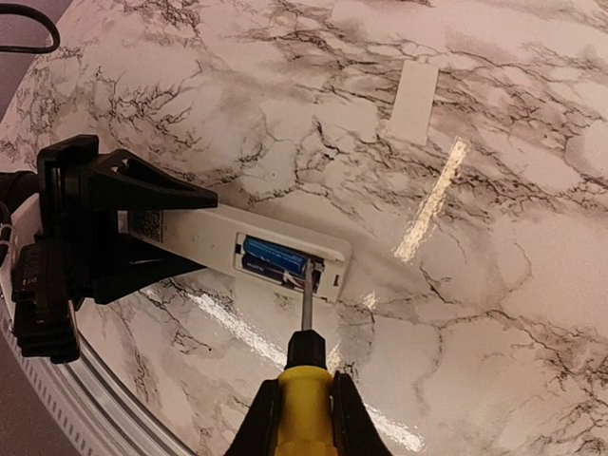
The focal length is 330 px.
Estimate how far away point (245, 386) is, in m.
0.196
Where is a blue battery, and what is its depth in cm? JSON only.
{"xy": [271, 252], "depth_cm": 17.5}
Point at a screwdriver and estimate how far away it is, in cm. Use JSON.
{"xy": [305, 380], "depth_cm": 8.7}
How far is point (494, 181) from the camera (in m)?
0.171
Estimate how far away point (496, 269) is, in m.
0.164
